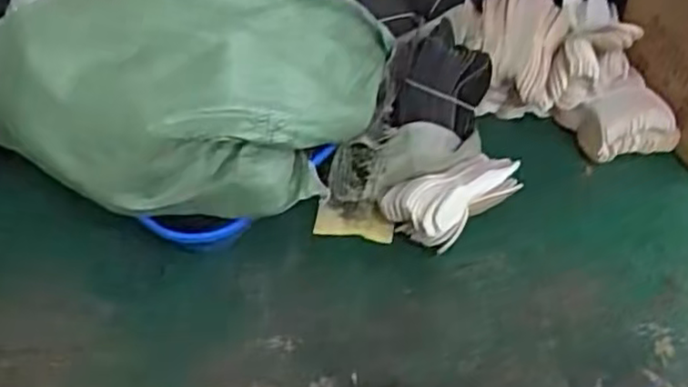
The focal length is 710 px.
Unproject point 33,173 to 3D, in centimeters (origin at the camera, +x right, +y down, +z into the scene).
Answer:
(-62.9, -4.0, 144.2)

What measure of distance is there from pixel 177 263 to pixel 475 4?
912 mm

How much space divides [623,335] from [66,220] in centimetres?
110.3

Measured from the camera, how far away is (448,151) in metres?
1.473

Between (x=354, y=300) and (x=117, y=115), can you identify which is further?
(x=354, y=300)

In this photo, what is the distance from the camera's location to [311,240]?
1.486 metres

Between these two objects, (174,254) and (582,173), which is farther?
(582,173)

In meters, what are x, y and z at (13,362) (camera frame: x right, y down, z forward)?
(-0.634, 0.325, 1.365)

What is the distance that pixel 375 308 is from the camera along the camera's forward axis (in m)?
1.521

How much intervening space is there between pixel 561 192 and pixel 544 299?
258 millimetres

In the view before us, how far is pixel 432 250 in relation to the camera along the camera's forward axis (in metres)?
1.453

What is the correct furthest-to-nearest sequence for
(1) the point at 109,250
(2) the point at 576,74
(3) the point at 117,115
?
(2) the point at 576,74 → (1) the point at 109,250 → (3) the point at 117,115

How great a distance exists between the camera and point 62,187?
4.525ft

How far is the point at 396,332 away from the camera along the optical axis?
1352mm

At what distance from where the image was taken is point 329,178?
1.417m

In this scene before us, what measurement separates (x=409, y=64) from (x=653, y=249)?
636 mm

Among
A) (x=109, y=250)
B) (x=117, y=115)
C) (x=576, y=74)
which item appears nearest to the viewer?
(x=117, y=115)

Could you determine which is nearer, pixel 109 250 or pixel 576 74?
pixel 109 250

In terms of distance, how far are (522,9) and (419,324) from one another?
741 millimetres

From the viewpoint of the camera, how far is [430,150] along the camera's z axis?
4.802 ft

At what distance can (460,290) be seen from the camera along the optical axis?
4.734 feet

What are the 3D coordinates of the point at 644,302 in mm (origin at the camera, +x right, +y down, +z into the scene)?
(597, 216, 1413)

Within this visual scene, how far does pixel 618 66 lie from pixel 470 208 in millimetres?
455
